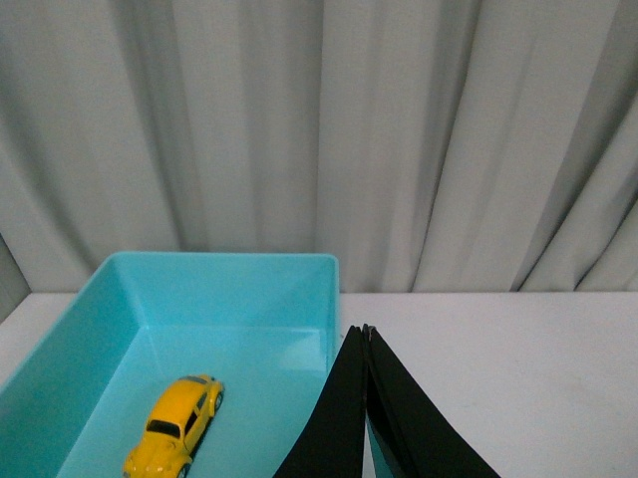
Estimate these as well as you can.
How far does the camera sit from the yellow beetle toy at (174, 427)?
Options: 3.0cm | 6.6cm | 31.0cm | 14.3cm
Answer:
31.0cm
Which of these is closer to the viewer: the spot at (30, 316) or the spot at (39, 161)?
Options: the spot at (30, 316) | the spot at (39, 161)
Answer:
the spot at (39, 161)
Distance from camera: which is greater, the spot at (378, 432) or the spot at (97, 233)?
Options: the spot at (378, 432) | the spot at (97, 233)
Answer:
the spot at (97, 233)
Does the spot at (298, 69) lie farther from the camera than the spot at (183, 364)?
Options: Yes | No
Answer:
No
Judge whether the spot at (496, 354) lies more than 100cm away from the camera.
Options: Yes | No
Answer:
No
Calculate the distance from the yellow beetle toy at (174, 427) to the spot at (298, 69).
Options: 32.2cm | 61.6cm | 8.8cm | 16.8cm
Answer:
32.2cm
Any idea how far the spot at (30, 316) is from the spot at (97, 233)?
Options: 8.7cm | 14.3cm | 38.5cm | 23.5cm
Answer:
14.3cm
